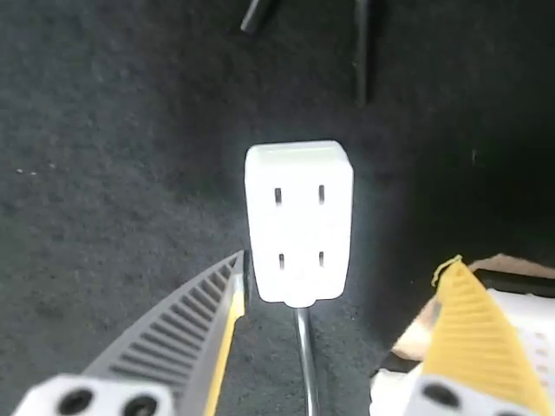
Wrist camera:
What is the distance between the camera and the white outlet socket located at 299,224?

117 millimeters.

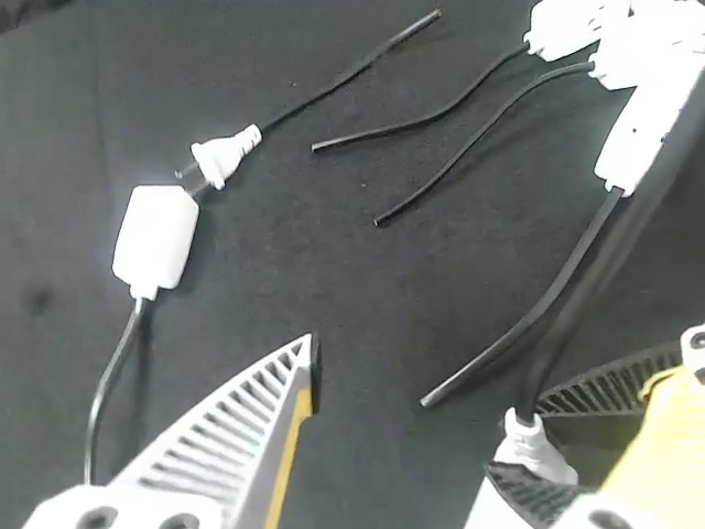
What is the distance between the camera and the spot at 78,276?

265 millimeters.

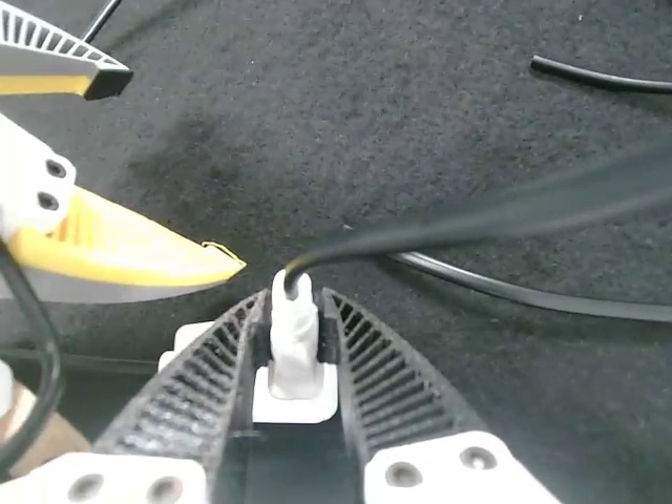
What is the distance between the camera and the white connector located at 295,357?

121 millimeters.

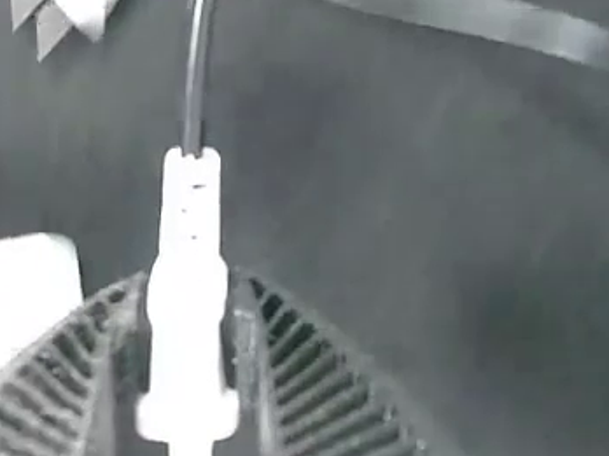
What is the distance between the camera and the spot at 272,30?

214 millimeters.

